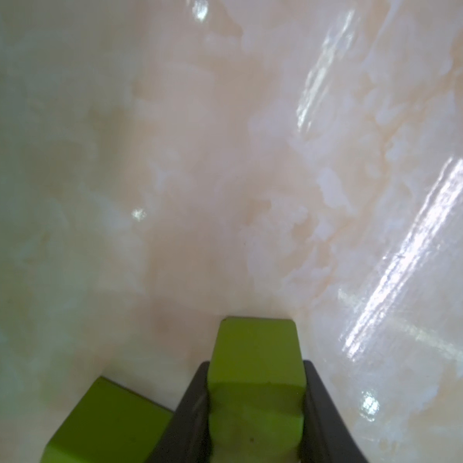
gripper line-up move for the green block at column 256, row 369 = right: 0.0 inches, then up: 0.6 inches
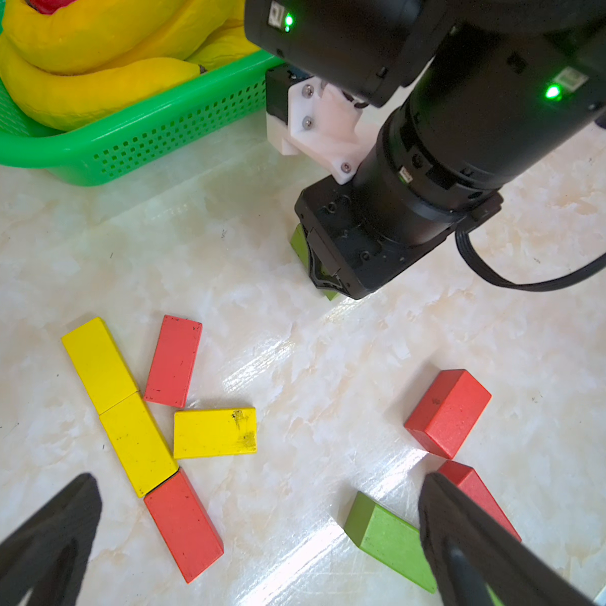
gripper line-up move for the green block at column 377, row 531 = right: 3.2 inches, then down: 6.0 inches
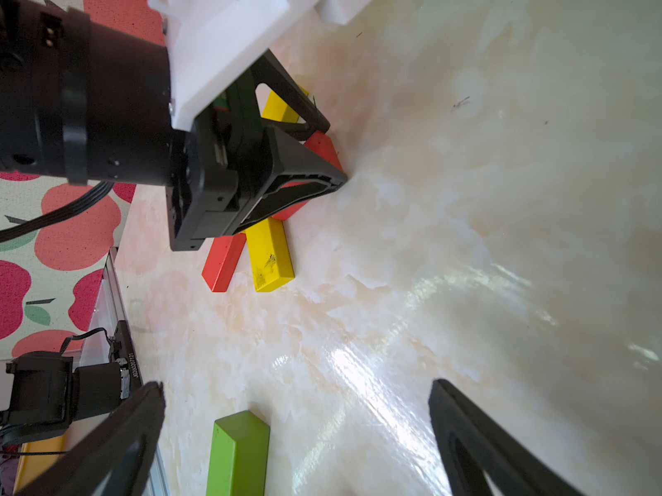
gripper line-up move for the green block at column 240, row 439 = left: 1.4 inches, then down: 4.1 inches
